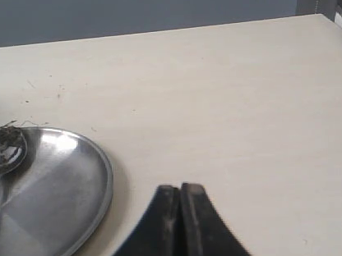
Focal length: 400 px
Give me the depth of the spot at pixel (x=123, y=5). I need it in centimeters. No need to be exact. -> about 94 centimeters
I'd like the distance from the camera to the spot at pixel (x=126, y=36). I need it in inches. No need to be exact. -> about 26 inches
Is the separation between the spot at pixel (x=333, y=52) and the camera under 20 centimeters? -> no
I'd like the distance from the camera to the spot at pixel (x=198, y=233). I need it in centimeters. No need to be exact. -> about 9 centimeters
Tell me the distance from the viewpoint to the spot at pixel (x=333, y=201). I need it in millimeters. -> about 363 millimeters
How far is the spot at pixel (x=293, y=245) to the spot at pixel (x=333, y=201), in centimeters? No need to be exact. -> about 6 centimeters
